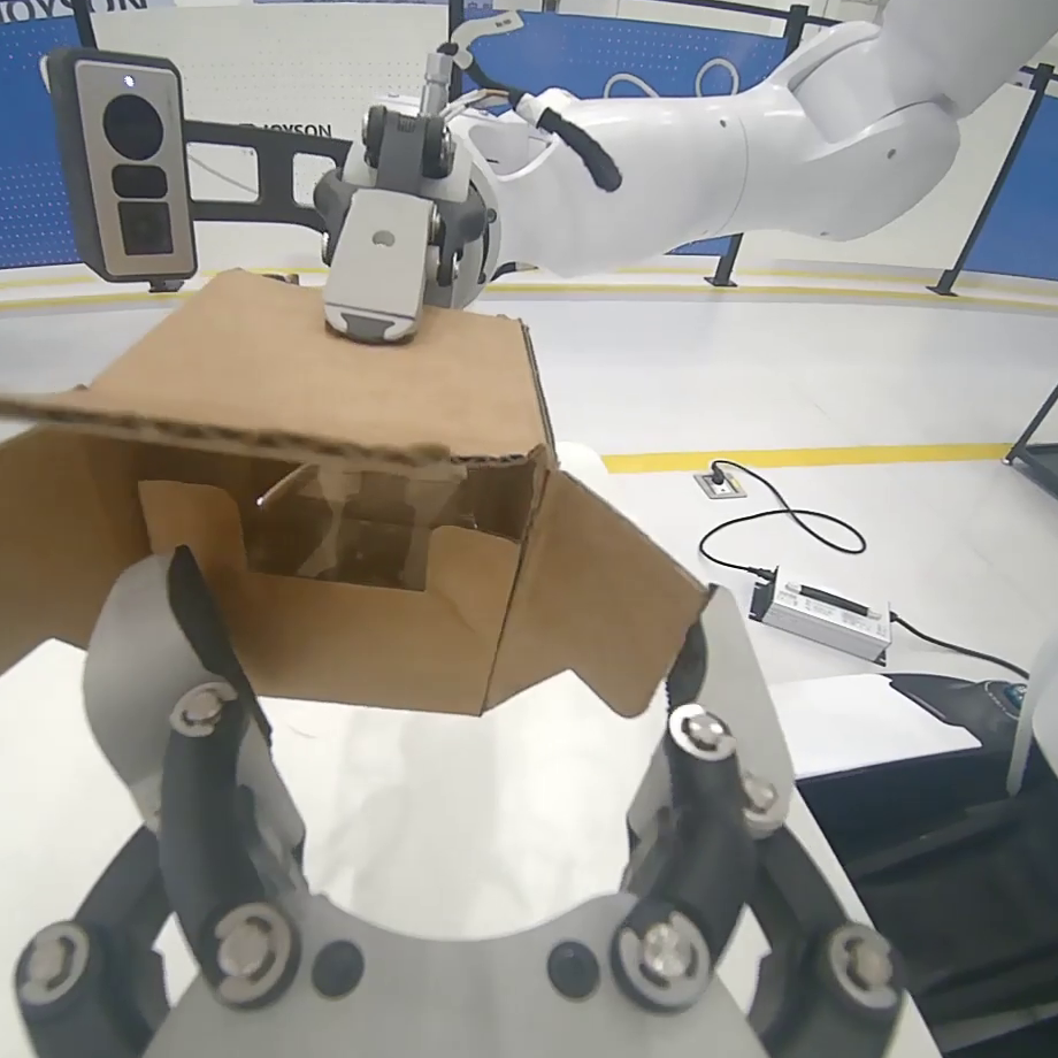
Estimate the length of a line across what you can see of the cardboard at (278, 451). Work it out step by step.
Actual size: about 10.2 cm
Edges: (267, 693), (287, 285)
Size in the image = sqrt((287 - 267)^2 + (693 - 285)^2) = 408 px
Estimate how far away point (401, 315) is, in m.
0.120
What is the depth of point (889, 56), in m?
0.286
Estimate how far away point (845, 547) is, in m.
1.426
